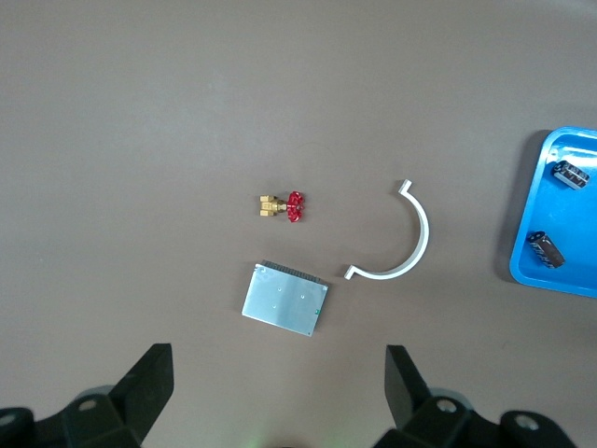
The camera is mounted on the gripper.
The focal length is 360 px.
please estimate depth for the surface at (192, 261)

Its depth is about 66.8 cm.

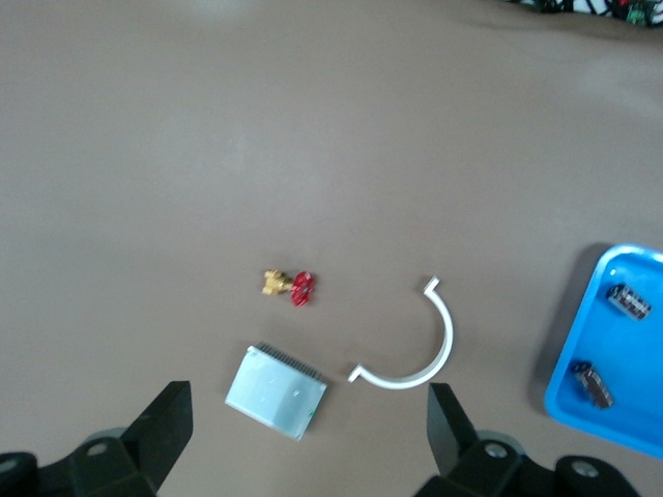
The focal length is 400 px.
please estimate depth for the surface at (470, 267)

Its depth is about 58.4 cm.

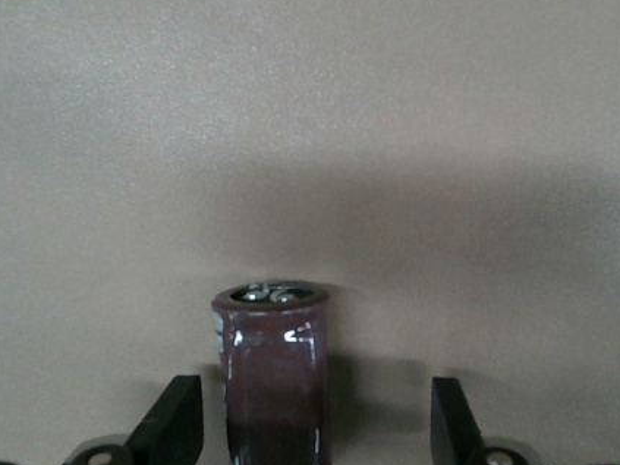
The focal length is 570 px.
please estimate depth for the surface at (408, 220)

Its depth is about 15.5 cm.

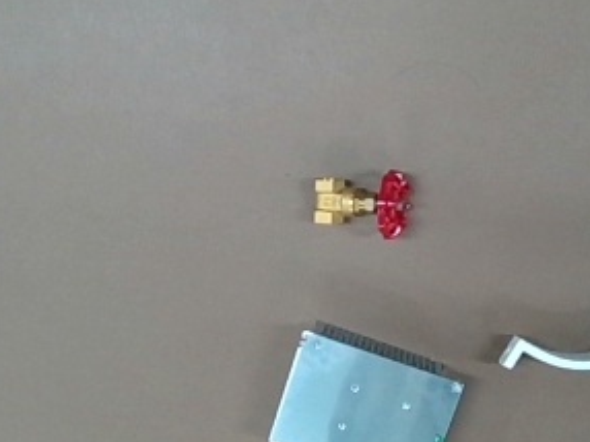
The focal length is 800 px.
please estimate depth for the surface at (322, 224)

Its depth is about 64.1 cm.

